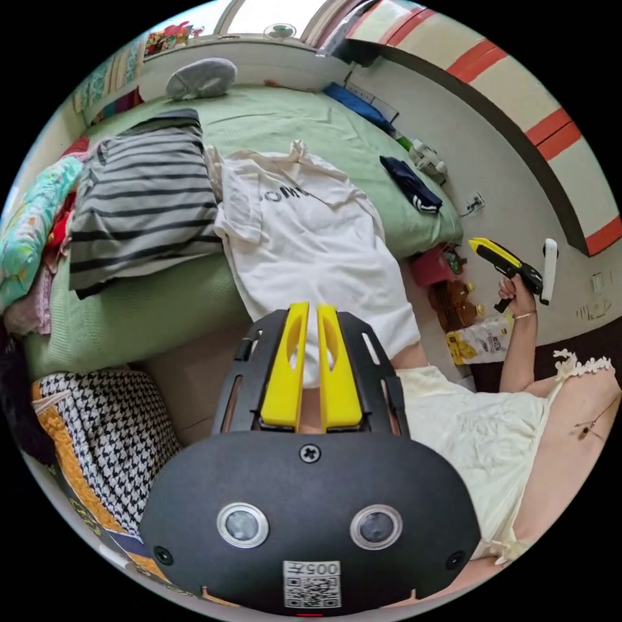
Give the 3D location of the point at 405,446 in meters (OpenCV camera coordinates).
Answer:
(0.030, 0.044, 0.046)

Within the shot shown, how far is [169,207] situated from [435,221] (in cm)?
102.7

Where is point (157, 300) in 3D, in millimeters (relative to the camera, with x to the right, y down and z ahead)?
(-324, -28, 290)

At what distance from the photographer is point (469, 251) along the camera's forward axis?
101.5cm

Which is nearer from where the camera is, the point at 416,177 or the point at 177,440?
the point at 177,440

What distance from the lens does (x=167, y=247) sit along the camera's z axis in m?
0.232

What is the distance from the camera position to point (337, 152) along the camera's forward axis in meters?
0.563

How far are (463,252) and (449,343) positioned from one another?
789mm

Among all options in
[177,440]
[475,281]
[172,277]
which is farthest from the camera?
[475,281]

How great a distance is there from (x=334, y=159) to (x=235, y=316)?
66.7 cm

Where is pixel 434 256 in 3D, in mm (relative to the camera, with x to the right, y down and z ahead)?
(866, -412, 1105)

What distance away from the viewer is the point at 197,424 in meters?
0.623

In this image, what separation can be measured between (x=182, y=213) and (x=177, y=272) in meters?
0.121

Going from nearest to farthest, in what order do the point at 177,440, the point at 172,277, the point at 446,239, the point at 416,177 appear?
1. the point at 172,277
2. the point at 177,440
3. the point at 416,177
4. the point at 446,239

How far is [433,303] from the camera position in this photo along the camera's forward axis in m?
1.366

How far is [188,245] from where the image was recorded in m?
0.279

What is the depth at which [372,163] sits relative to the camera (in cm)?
62.4

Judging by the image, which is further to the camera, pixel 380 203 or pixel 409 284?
pixel 409 284

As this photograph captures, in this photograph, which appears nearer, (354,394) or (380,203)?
(354,394)

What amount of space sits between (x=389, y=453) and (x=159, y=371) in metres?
0.936

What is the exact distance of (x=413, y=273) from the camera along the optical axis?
1345 millimetres

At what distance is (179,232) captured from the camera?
0.246m

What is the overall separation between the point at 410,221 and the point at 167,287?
828mm
